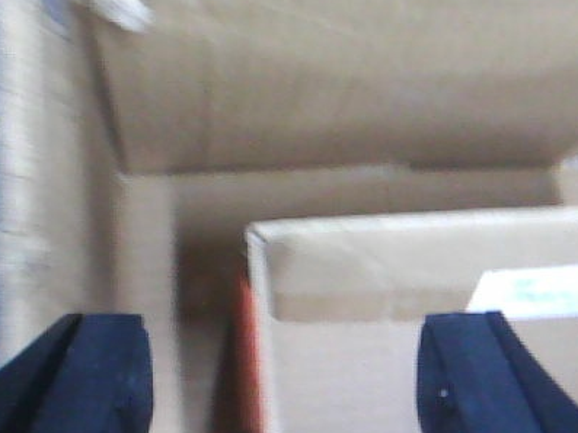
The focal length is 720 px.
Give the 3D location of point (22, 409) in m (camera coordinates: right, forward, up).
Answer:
(-0.030, 0.082, -0.021)

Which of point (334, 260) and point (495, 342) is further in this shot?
point (334, 260)

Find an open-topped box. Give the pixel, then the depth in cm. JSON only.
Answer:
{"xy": [383, 85], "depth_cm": 31.0}

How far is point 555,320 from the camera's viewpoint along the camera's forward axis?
1.243 feet

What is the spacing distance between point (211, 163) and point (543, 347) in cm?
19.4

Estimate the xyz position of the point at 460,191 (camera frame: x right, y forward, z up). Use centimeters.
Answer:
(9.8, 41.1, 1.5)

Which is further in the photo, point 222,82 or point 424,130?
point 424,130

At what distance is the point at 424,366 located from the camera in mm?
99

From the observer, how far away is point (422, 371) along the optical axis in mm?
100

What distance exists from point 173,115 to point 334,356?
14.0 centimetres

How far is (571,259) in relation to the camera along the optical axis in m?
0.292

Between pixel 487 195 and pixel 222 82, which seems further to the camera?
pixel 487 195

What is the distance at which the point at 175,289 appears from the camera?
0.364 metres

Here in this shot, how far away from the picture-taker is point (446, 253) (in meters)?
0.277

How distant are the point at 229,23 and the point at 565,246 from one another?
15.4 cm

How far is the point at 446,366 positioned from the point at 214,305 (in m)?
0.280

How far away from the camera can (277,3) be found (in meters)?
0.248

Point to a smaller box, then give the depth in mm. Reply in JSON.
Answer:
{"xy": [441, 259], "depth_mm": 281}

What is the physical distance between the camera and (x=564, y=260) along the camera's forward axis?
0.961 ft
